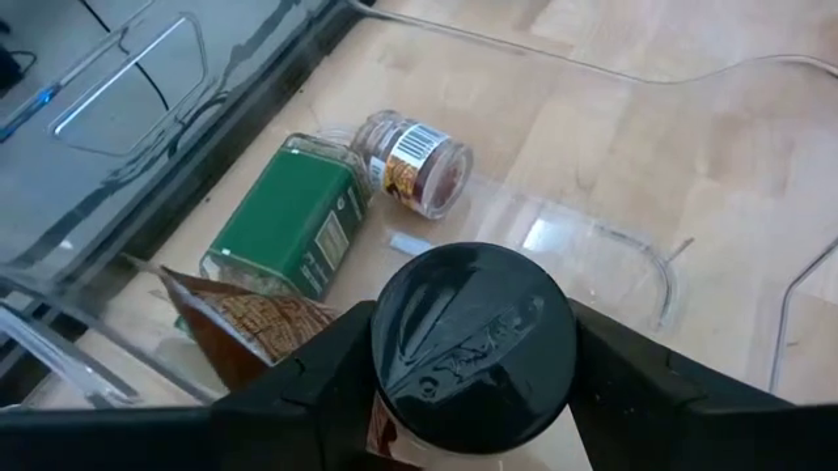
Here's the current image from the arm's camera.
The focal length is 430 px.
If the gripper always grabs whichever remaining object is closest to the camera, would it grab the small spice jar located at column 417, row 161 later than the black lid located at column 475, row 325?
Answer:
yes
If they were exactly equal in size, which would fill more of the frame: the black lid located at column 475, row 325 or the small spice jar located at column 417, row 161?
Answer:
the black lid
